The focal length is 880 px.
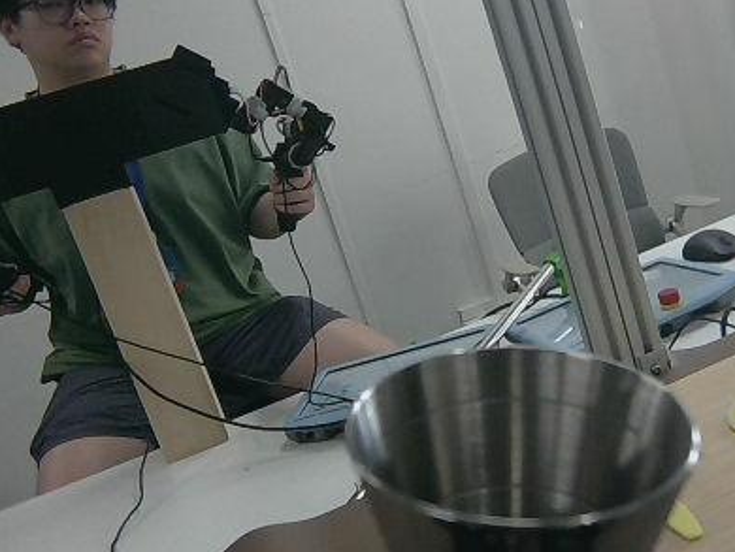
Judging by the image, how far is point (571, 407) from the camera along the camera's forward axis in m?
0.180

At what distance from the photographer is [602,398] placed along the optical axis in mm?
175

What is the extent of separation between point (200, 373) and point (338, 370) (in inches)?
8.18

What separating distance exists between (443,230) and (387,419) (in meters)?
2.606

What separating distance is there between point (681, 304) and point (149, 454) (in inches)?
32.11

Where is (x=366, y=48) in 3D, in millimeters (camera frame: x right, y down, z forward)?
(-2, -687, 2639)

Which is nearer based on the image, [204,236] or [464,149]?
[204,236]

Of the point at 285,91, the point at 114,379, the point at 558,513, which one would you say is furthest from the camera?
the point at 114,379

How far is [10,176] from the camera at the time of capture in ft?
3.982

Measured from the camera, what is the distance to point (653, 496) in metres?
0.134

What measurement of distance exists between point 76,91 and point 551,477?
1150 millimetres

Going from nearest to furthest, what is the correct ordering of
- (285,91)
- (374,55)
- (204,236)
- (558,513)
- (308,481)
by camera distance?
(558,513)
(308,481)
(285,91)
(204,236)
(374,55)

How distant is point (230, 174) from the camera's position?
69.26 inches

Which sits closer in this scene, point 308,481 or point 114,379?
point 308,481

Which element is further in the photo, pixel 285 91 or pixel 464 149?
pixel 464 149

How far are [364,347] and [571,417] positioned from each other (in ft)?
4.493

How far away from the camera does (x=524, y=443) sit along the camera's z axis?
0.600 feet

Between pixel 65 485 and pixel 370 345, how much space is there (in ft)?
1.742

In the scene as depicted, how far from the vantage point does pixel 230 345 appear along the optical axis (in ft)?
5.383

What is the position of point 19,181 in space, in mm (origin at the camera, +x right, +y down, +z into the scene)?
(-463, -127, 1219)

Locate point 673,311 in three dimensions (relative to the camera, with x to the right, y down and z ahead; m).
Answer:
(0.399, 0.047, 1.115)

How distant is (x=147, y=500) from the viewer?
119.3 cm

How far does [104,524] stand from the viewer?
1164 mm
